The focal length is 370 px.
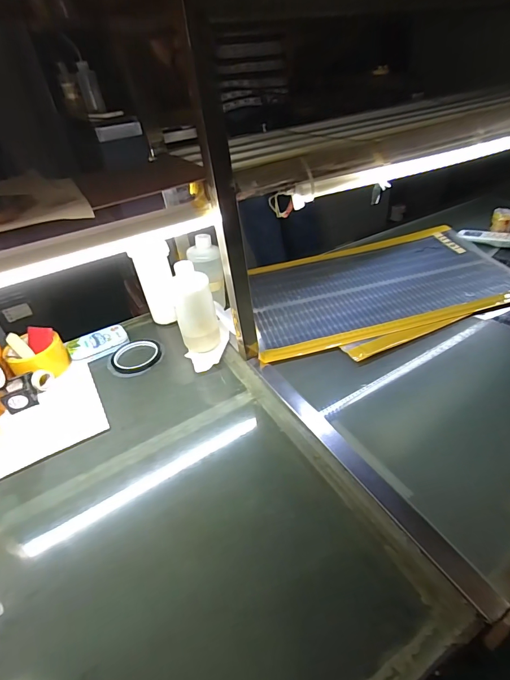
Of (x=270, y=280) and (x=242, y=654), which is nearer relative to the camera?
(x=242, y=654)

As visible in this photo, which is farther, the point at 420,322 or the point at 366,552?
the point at 420,322

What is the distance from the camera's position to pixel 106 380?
2.275 feet

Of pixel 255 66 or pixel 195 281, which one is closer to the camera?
pixel 195 281

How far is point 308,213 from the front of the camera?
86.18 inches

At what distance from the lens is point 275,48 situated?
4.709 ft

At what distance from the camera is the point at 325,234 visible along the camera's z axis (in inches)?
90.19

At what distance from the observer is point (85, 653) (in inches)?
14.65

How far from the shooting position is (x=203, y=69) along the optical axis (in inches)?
17.73

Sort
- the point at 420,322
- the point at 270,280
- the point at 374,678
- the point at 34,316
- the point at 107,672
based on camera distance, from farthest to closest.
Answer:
the point at 34,316 → the point at 270,280 → the point at 420,322 → the point at 107,672 → the point at 374,678

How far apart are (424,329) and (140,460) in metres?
0.559

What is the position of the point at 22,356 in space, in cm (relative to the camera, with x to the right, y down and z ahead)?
(-43.3, 3.4, 72.3)

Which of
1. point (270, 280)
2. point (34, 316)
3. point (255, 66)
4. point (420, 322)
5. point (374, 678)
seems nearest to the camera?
point (374, 678)

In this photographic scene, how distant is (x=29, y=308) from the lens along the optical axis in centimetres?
162.8

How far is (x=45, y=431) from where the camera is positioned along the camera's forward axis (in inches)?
25.44

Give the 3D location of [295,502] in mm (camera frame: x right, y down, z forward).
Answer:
(52, 208, 465)

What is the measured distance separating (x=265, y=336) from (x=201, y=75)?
43.5cm

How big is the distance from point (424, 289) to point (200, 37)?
0.648 m

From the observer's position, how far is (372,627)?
1.157 feet

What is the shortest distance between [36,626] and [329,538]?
32.8 cm

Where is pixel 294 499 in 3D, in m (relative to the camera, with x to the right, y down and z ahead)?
(0.051, 0.206, 0.468)

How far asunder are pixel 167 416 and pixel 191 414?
39 mm

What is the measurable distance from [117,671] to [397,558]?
0.306m
